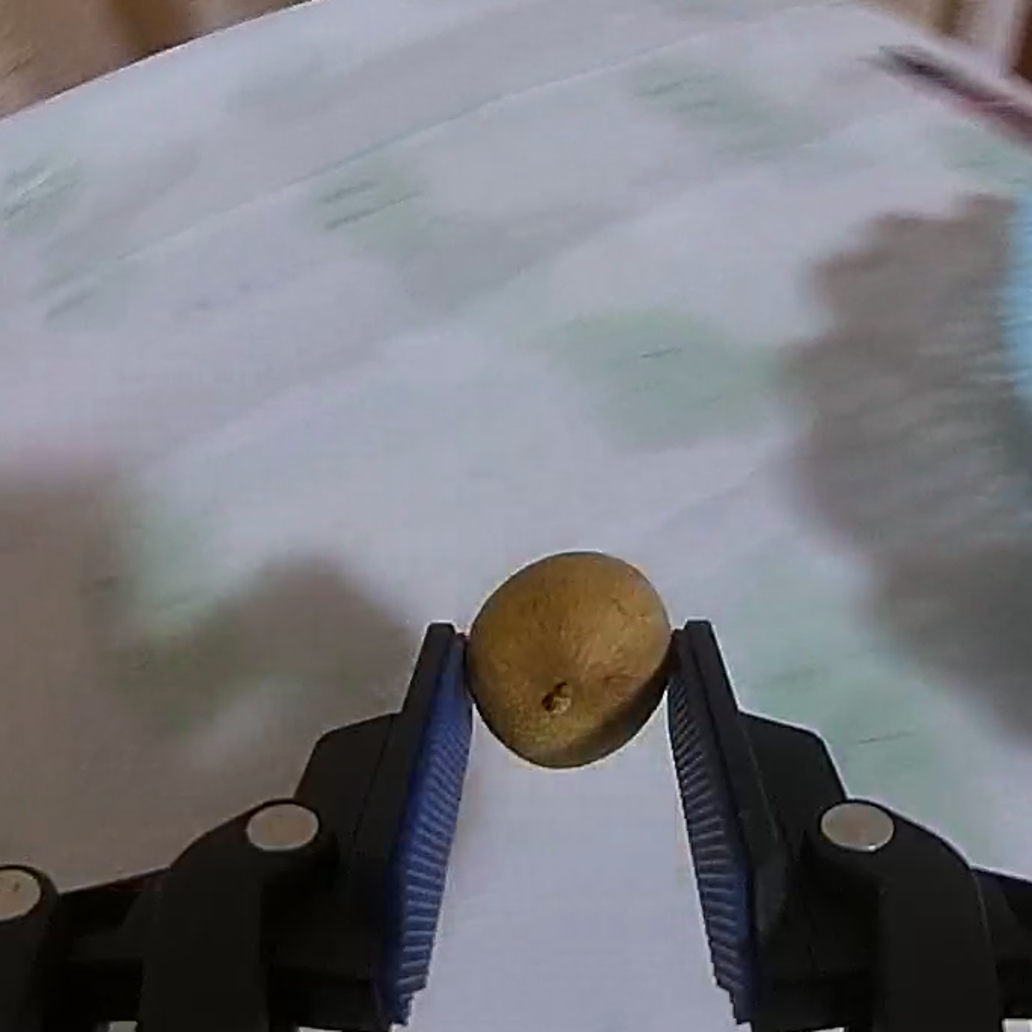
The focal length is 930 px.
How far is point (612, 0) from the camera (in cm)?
41.2
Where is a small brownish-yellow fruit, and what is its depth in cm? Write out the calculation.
Pixel: (574, 640)
Endpoints: (475, 705), (665, 611)
Apparent span = sqrt((665 - 475)^2 + (705 - 611)^2) = 212 px
Actual span: about 2.7 cm
Distance from the camera = focal length * actual span / apparent span = 930 * 2.7 / 212 = 11.8 cm
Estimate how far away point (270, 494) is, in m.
0.235
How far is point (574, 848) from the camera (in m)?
0.176
